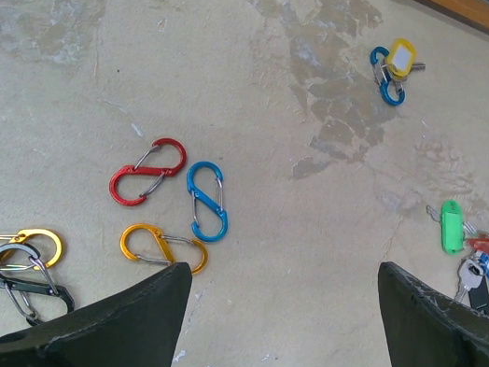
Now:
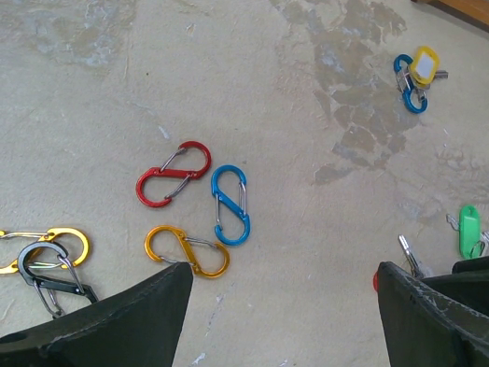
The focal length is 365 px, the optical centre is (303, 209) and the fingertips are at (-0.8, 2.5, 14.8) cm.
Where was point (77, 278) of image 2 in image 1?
[50, 279]
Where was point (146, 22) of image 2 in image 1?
[115, 18]
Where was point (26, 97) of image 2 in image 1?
out of view
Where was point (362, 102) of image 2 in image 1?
[339, 95]
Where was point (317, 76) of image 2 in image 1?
[293, 69]
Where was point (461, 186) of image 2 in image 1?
[440, 177]
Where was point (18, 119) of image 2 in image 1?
out of view
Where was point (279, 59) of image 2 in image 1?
[254, 53]
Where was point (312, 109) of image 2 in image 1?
[288, 103]
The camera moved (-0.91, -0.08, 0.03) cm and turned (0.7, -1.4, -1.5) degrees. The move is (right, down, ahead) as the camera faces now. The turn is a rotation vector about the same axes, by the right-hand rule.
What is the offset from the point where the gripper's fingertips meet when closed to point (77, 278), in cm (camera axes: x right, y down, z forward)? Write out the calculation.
Match in image 1: (50, 279)
Lens distortion: small, but there's too little parallax to triangulate reliably
Depth by eye ≈ 19.4 cm
Right of the camera ≈ -12.2 cm
Down from the camera ≈ 3.7 cm
Offset = (right, down, depth) - fingertips = (-12.2, 3.7, 19.4) - (-0.8, 2.5, 14.8) = (-11.4, 1.2, 4.6) cm
Between the fingers? no
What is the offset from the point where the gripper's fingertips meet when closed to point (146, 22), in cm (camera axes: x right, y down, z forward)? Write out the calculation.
Match in image 1: (115, 18)
Lens distortion: small
With the camera's turn undone = (115, 18) rotated by (-0.7, 1.4, 1.5) degrees = (132, 21)
Disparity in x = 132 - 146 = -14 px
Pixels from centre = 132 - 303 = -171 px
Depth = (focal length × move right - pixels from centre × move ahead) / disparity = (365 × (-0.91) - (-171) × 0.03) / (-14) = (-332.15 - (-5.13)) / (-14) = -327.02 / (-14) = 23.4 cm
Right of the camera ≈ -10.2 cm
Down from the camera ≈ -12.1 cm
Offset = (right, down, depth) - fingertips = (-10.2, -12.1, 23.4) - (-0.8, 2.5, 14.8) = (-9.4, -14.6, 8.6) cm
Between the fingers? no
